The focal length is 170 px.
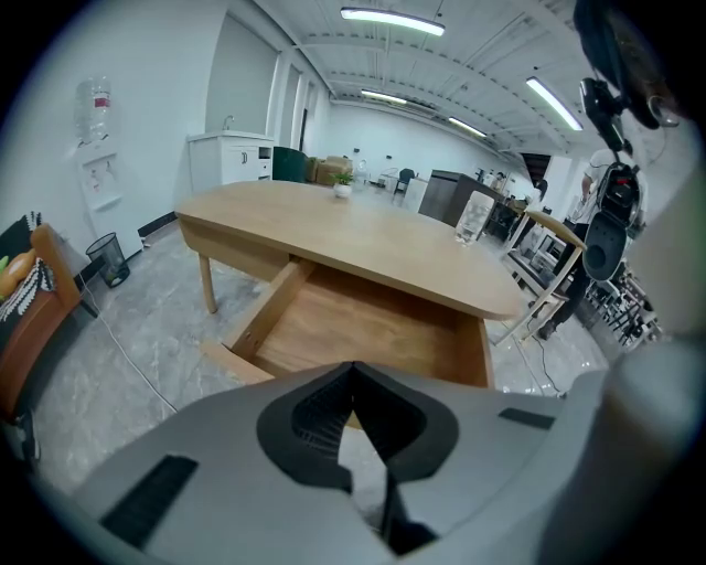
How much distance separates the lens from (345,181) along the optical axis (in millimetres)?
483

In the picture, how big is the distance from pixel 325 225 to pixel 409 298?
22.7 centimetres

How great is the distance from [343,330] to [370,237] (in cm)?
17.1

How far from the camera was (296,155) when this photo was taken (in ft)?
7.014

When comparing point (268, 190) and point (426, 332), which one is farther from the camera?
point (268, 190)

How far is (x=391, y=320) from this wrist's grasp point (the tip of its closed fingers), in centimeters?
19.3

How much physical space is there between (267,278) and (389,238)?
26.7cm

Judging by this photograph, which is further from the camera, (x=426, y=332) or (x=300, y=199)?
(x=300, y=199)

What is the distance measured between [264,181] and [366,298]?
2.283 ft

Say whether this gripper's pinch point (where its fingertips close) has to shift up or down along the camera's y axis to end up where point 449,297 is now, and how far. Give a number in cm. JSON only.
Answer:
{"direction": "up", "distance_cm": 3.2}

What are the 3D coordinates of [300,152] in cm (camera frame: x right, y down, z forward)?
(-80.4, -202.0, 215.9)

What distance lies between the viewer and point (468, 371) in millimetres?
215

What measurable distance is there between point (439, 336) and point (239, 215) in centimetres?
45.4

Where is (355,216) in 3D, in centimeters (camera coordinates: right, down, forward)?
(0.9, -15.7, 38.6)

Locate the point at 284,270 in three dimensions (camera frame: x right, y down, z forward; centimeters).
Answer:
(-10.4, -1.6, 24.5)

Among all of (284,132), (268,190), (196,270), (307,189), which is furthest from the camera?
(284,132)

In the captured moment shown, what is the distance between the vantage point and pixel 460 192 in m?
1.196

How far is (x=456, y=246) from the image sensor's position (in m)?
0.387

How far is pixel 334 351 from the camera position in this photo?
0.771 feet

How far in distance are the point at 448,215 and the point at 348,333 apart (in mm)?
1566

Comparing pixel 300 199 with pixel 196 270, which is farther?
pixel 196 270

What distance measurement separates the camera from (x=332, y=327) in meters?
0.262

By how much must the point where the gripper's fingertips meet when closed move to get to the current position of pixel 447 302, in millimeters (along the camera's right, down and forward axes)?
(122, -24, 97)

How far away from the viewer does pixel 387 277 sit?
0.699ft

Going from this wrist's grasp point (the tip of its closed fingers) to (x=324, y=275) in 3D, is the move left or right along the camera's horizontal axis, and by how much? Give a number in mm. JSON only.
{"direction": "left", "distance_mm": 64}

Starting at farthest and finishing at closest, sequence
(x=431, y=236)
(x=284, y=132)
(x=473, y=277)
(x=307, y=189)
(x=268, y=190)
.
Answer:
(x=284, y=132), (x=307, y=189), (x=268, y=190), (x=431, y=236), (x=473, y=277)

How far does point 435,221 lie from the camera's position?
56.9 centimetres
